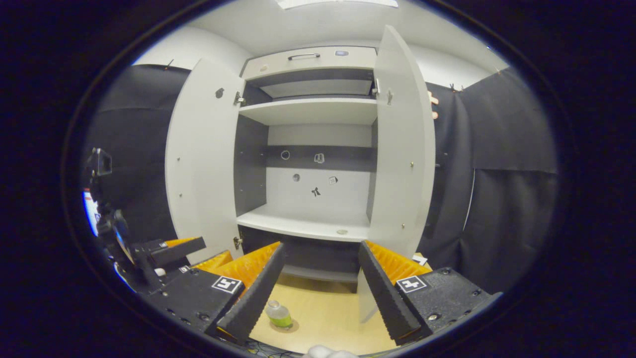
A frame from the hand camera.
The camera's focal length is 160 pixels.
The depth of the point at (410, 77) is 6.1 inches.
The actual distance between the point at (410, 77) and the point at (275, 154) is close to 28.1 inches.
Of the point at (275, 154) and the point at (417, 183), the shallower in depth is the point at (417, 183).
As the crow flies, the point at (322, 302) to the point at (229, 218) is 20.3 inches.
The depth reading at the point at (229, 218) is 20.0 inches.
